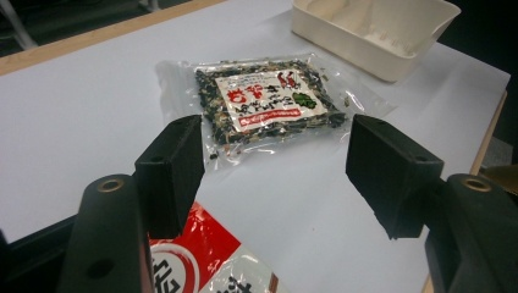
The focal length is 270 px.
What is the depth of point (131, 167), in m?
0.269
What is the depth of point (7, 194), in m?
0.237
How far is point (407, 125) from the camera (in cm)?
36.0
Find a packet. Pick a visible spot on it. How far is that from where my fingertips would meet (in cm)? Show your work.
Where the fingertips would meet: at (270, 135), depth ~ 10.8 cm
Packet: at (269, 100), depth ~ 33.3 cm
Ahead = object depth - fingertip depth = 33.3 - 10.8 = 22.5 cm
Right of the fingertips ~ 0.8 cm
Down from the fingertips ~ -5.3 cm
Straight-line distance = sqrt(ahead**2 + right**2 + down**2) = sqrt(22.5**2 + 0.8**2 + (-5.3)**2) = 23.1 cm
